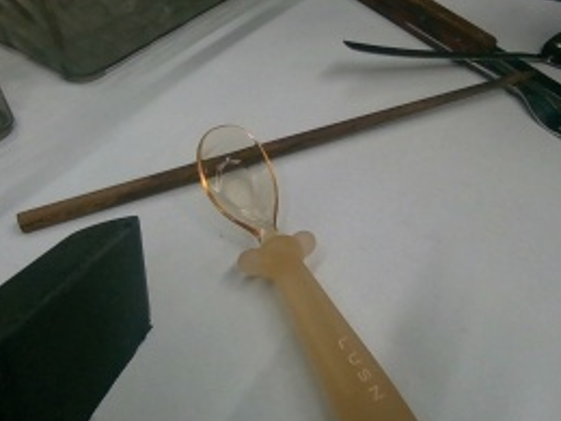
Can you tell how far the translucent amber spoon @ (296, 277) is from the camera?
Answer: 15.1 cm
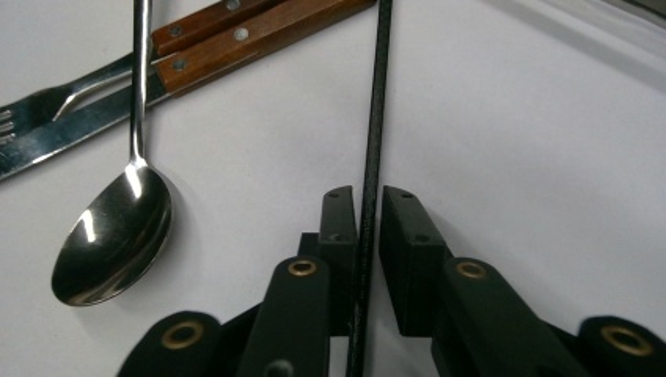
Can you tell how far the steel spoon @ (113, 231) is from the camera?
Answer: 10.2 cm
